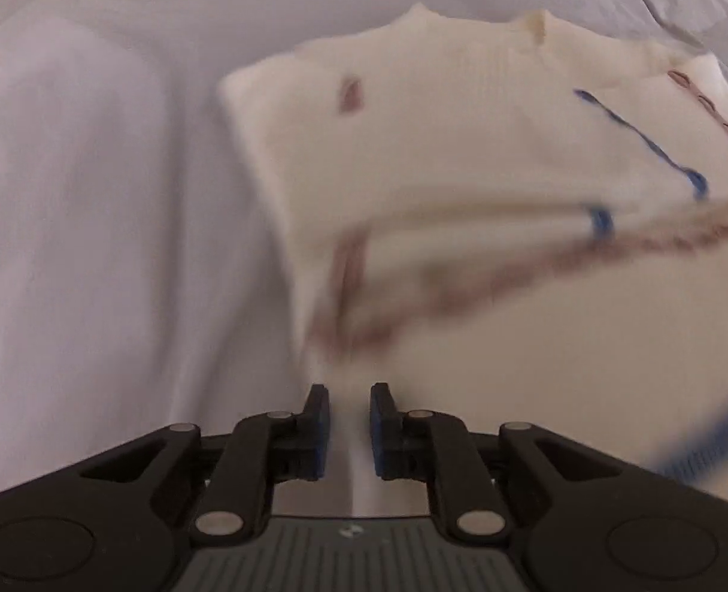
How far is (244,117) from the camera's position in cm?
24.8

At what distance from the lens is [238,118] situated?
0.811 feet

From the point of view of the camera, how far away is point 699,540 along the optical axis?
0.046 m

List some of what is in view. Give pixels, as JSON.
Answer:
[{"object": "cream sweater", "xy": [482, 156]}]

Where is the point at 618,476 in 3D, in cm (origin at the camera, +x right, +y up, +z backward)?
(4.6, -3.3, -6.6)

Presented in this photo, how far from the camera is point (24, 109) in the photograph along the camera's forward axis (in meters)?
0.233

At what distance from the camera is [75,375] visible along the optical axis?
0.532ft

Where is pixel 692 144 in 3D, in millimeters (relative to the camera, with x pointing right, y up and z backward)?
(269, 122, -274)

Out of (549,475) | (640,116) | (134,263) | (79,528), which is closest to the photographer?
(79,528)

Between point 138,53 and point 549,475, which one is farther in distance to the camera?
point 138,53

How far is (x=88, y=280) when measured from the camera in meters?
0.185

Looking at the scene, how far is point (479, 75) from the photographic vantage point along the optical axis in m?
0.301

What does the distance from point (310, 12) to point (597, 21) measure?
31.9cm

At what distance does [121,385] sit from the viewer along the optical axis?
0.535 feet

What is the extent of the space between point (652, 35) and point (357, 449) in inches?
21.86

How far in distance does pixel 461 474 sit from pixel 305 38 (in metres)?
0.335

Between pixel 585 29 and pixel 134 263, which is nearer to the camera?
pixel 134 263

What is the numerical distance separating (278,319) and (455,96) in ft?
0.660
